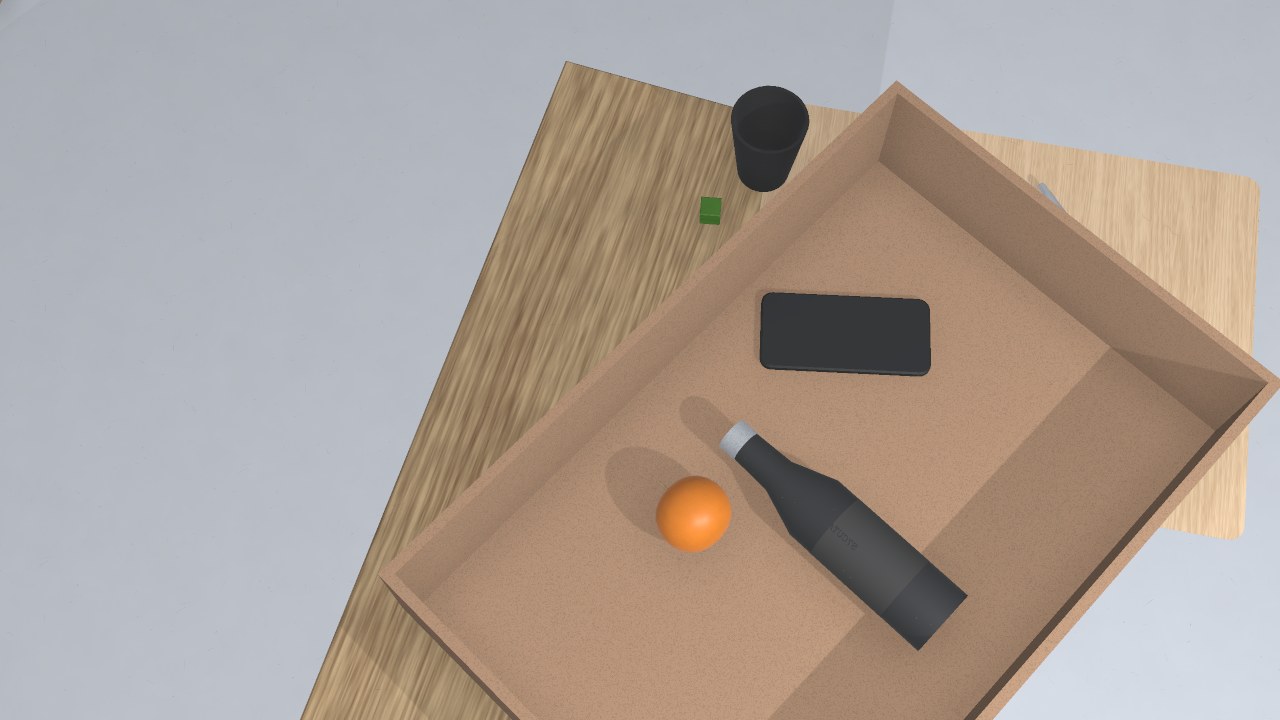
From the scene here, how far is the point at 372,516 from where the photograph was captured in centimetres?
201.9

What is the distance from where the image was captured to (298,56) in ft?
7.531

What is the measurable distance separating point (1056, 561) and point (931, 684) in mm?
151

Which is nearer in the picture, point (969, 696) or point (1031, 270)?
point (969, 696)

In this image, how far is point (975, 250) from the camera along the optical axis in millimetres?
1328

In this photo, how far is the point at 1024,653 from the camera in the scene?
3.800 ft

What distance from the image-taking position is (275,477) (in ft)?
6.697

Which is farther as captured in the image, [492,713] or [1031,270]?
[1031,270]

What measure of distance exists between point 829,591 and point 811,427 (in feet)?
0.472

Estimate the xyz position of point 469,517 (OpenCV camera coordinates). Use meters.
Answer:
(-0.134, 0.124, 1.151)

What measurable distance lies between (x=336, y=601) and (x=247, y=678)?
15.0 centimetres

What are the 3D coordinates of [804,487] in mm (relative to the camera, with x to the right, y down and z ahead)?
(134, 103, 1190)

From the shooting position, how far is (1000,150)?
136.9 centimetres

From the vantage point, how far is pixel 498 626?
1.205 meters

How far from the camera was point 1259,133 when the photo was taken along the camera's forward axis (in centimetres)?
223.0

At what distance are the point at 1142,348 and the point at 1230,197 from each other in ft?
0.666

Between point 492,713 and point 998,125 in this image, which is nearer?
point 492,713
